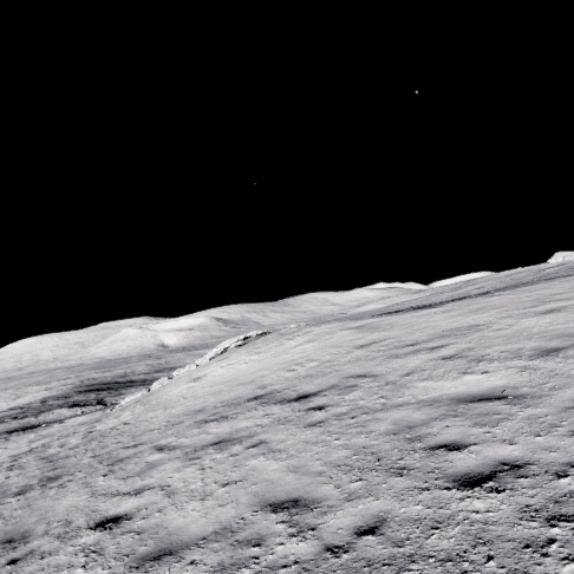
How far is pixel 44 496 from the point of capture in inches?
374

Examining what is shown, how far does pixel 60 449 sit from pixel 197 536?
530 inches

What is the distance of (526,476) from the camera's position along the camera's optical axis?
4417mm

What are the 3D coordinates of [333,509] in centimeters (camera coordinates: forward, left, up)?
(480, -55, -266)

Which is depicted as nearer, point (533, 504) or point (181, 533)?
point (533, 504)

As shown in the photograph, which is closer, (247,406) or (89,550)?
(89,550)

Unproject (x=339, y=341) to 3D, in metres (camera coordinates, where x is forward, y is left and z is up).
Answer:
(15.27, -2.06, -2.16)

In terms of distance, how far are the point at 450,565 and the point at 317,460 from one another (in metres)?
3.14

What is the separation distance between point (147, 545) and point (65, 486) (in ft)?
19.3

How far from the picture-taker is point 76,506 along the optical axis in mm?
8015

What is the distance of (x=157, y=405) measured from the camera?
54.6 ft

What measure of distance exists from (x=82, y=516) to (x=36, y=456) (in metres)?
11.4

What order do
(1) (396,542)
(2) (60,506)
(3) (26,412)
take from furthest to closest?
(3) (26,412) → (2) (60,506) → (1) (396,542)

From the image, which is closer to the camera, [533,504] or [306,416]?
[533,504]

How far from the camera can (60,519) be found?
7533 millimetres

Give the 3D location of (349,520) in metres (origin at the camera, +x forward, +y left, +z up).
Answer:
(4.50, -0.69, -2.60)

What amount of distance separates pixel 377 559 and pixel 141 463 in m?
7.40

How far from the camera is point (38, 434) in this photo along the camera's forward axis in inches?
1143

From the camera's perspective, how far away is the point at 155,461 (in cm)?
926

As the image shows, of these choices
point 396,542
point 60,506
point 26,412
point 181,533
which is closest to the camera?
point 396,542

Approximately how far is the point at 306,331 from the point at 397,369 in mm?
8988

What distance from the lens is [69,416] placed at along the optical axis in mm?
40456

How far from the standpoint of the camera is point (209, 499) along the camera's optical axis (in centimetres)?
624
